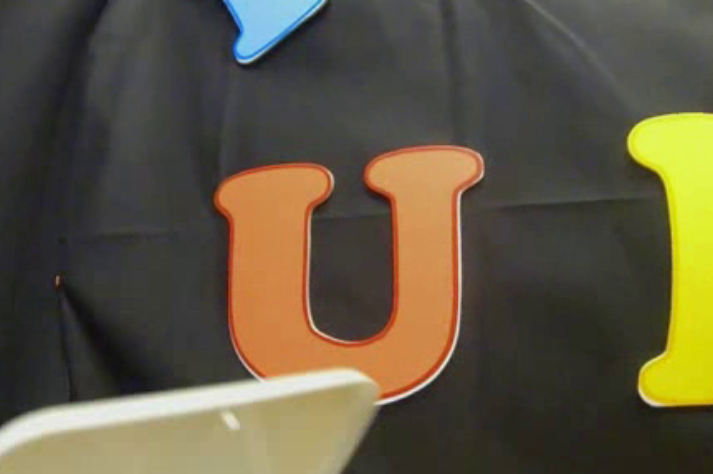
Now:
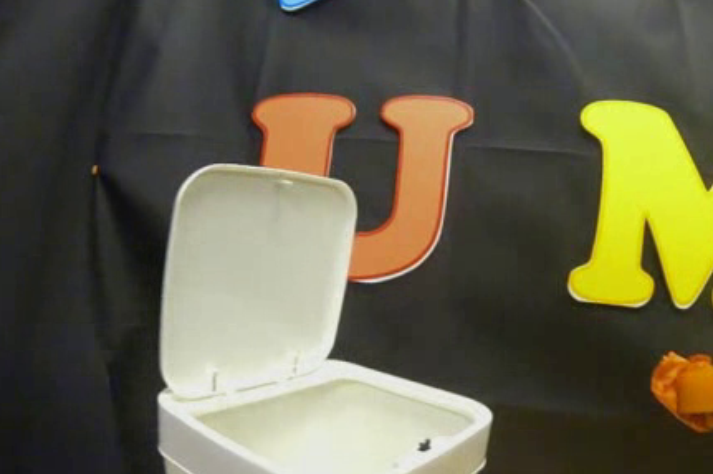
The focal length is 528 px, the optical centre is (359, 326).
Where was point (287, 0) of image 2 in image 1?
[242, 51]
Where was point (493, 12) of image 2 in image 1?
[488, 23]
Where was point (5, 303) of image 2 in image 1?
out of view
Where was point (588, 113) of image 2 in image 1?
[636, 138]
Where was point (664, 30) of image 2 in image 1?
[707, 12]
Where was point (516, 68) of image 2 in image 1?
[532, 91]
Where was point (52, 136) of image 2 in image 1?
[4, 243]
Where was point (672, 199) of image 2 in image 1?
out of view
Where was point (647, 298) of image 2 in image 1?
out of view
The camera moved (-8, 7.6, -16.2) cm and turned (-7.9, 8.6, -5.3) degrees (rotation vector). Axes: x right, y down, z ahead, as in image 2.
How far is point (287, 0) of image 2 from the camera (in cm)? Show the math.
Same point in image 1: (242, 51)
Lens distortion: too large to triangulate
Estimated depth ≈ 67.1 cm
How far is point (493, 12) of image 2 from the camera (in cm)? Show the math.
Same point in image 1: (488, 23)
Lens distortion: too large to triangulate
Estimated depth ≈ 59.4 cm
